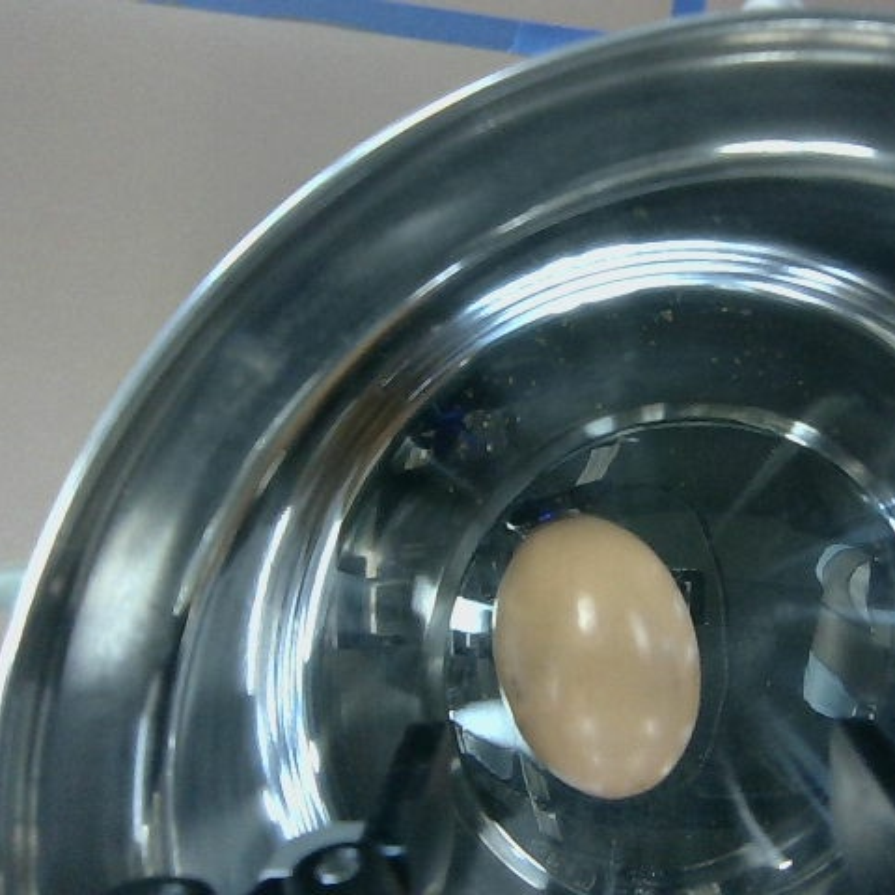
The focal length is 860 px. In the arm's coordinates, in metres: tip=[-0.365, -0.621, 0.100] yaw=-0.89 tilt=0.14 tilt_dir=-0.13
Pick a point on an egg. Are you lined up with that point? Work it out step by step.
Egg: at (595, 642)
Where the gripper would land: (622, 732)
Offset right in the picture ≈ -0.005 m
Offset up in the picture ≈ 0.018 m
Picture right, in the arm's axes = (cos(yaw), sin(yaw)) = (cos(-0.89), sin(-0.89)) = (0.629, -0.777)
Picture up, in the arm's axes = (-sin(yaw), cos(yaw)) = (0.777, 0.629)
Move = offset right * picture right + offset up * picture up = -0.005 * (0.629, -0.777) + 0.018 * (0.777, 0.629) = (0.011, 0.015) m
New position = tip + move = (-0.365, -0.621) + (0.011, 0.015) = (-0.354, -0.606) m
Distance to move = sqrt(0.011^2 + 0.015^2) = 0.019 m
Lined up (within 0.02 m)? 0.019 < 0.02, so yes
